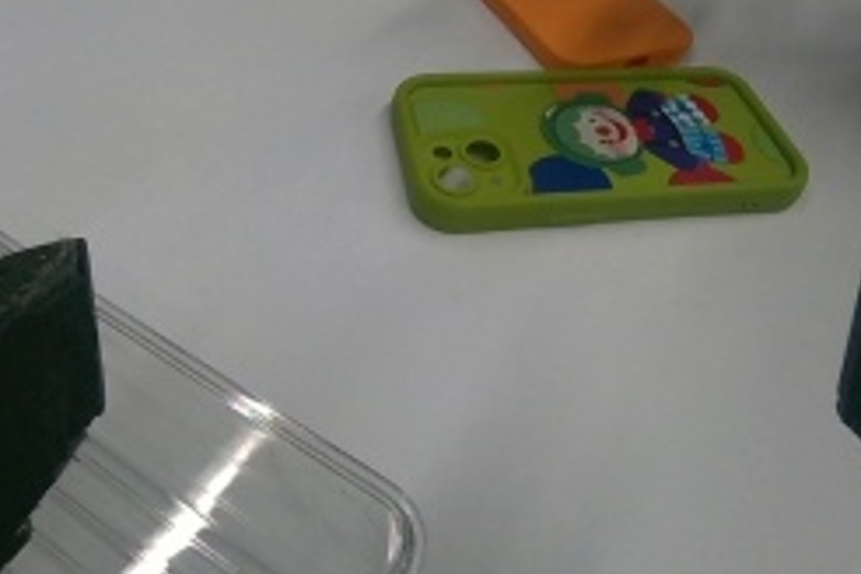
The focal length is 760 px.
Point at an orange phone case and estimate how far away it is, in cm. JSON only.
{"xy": [589, 22], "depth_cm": 34.8}
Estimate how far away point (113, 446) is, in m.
0.202
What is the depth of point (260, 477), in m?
0.200
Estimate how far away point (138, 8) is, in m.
0.347
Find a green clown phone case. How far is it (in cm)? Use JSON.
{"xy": [533, 148], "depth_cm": 28.2}
